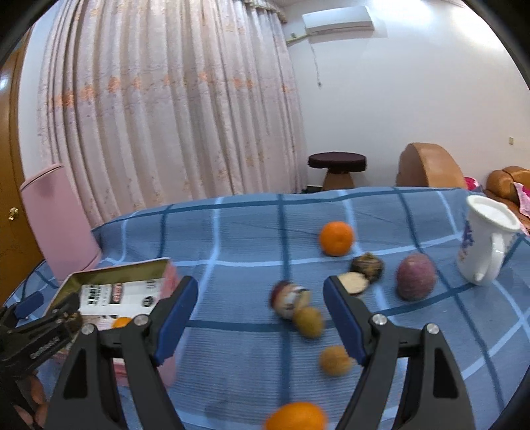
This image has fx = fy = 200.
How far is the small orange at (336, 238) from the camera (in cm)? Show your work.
True span ≈ 4.7 cm
Edges: (336, 221), (336, 256)
Span in pixels = 256 − 221 = 35 px
Depth = focal length × true span ÷ span in pixels = 200 × 4.7 ÷ 35 = 26.9 cm
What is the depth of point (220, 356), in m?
0.157
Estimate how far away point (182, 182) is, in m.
1.191
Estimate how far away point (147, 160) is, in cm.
97.7
